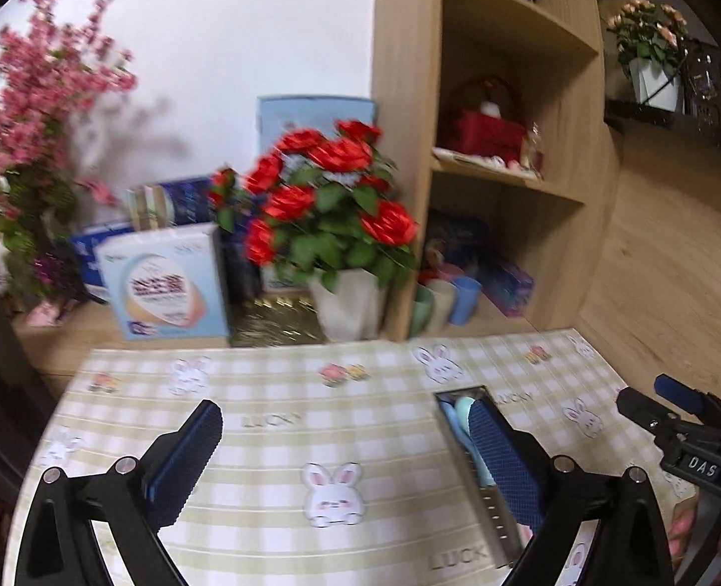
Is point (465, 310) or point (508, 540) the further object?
point (465, 310)

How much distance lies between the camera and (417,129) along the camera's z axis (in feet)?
1.427

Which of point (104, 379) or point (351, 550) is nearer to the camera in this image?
point (351, 550)

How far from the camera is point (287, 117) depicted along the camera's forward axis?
60.6 centimetres

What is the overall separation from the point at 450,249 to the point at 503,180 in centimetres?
39.8

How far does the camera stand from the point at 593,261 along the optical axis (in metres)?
0.609

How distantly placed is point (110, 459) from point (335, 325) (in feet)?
1.553

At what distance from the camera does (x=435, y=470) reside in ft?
1.163

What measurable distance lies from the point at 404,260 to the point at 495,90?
1.956 feet

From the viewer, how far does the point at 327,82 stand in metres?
0.650

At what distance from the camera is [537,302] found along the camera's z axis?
723 mm

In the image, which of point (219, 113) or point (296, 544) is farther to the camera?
point (219, 113)

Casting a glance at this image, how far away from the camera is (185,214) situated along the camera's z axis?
22.62 inches

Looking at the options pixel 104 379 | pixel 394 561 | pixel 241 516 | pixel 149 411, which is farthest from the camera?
pixel 104 379

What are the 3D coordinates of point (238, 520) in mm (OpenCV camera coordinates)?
(-141, 266, 265)

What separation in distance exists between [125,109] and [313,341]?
0.821m

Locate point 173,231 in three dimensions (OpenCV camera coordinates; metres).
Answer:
(-0.371, -0.130, 0.524)

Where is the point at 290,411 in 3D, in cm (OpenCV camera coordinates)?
(-10.5, 17.8, 43.2)

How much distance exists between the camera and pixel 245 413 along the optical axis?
41.5cm

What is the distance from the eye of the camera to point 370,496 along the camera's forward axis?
317 millimetres

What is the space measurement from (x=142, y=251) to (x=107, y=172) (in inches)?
16.61

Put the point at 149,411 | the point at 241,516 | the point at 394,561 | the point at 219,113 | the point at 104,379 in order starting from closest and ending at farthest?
the point at 394,561 → the point at 241,516 → the point at 149,411 → the point at 104,379 → the point at 219,113

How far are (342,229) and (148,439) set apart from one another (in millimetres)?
427
